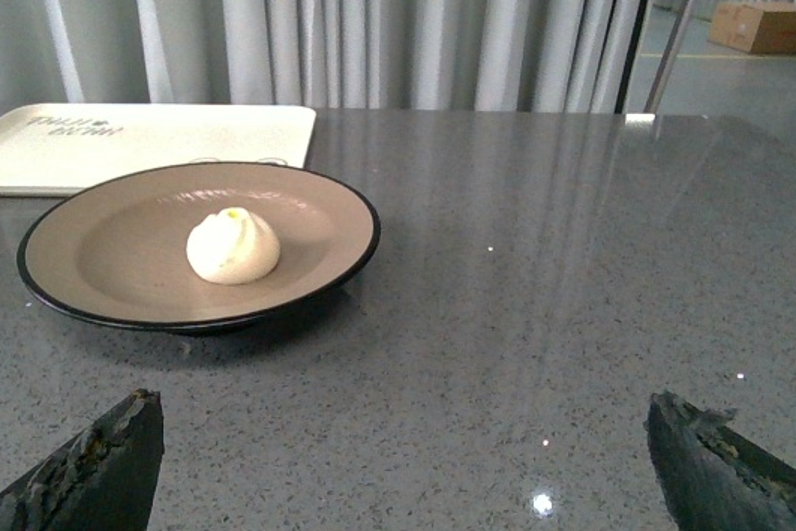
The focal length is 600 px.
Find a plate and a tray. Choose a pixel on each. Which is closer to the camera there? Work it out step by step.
Plate: at (101, 258), depth ~ 38.2 cm
Tray: at (41, 150), depth ~ 63.8 cm
Compare the depths: 38.2 < 63.8
Closer to the camera: plate
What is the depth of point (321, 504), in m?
0.26
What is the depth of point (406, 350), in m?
0.35
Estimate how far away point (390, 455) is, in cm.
28.2
